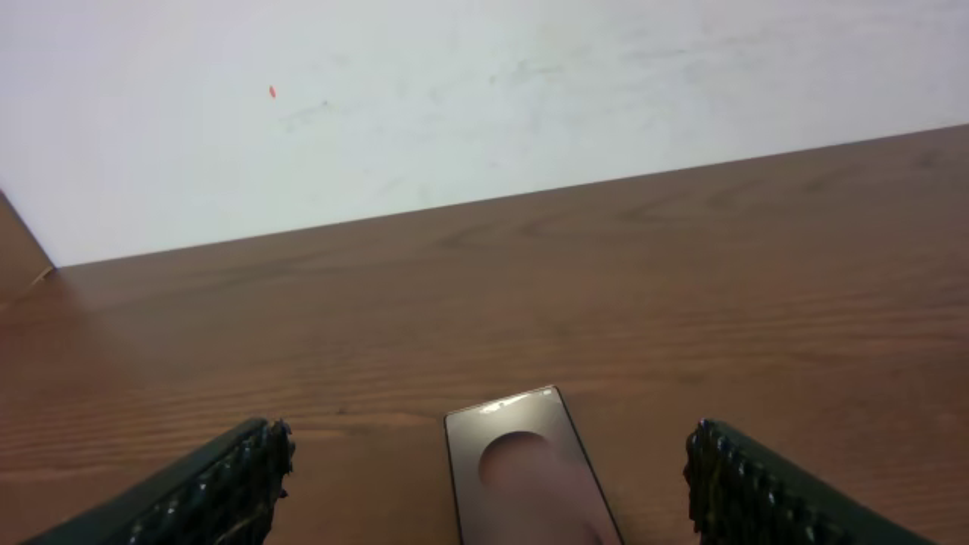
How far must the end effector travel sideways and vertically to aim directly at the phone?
0.022 m right, 0.143 m down
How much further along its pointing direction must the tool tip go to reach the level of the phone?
0.104 m
